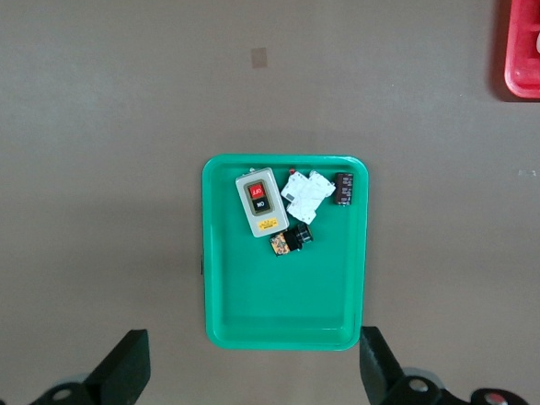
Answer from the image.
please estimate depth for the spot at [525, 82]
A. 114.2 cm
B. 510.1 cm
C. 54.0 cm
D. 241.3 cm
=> C
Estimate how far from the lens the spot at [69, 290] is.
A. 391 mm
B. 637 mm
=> B
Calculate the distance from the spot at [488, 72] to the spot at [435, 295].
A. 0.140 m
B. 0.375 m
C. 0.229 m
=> B
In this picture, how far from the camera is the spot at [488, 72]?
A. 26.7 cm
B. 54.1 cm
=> B
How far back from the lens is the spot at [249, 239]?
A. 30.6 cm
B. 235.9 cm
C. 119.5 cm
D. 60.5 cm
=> D
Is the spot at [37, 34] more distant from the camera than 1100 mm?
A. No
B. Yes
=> A
